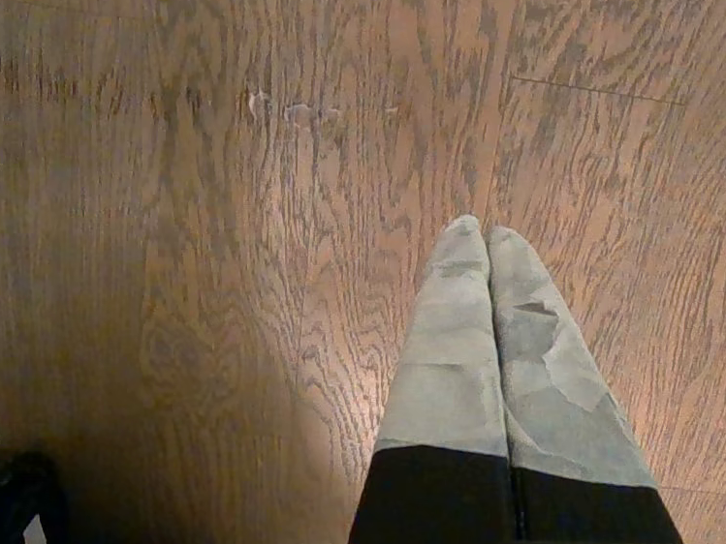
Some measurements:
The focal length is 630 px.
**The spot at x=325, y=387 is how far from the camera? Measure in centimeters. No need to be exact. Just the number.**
56

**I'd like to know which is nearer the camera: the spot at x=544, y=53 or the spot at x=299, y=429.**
spot at x=544, y=53

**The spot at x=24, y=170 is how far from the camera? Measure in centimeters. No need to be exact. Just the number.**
51

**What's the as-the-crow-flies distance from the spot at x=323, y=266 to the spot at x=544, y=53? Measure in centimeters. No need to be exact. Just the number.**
24

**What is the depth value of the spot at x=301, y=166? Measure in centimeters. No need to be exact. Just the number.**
49

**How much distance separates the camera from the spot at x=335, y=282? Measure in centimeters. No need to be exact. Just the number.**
52

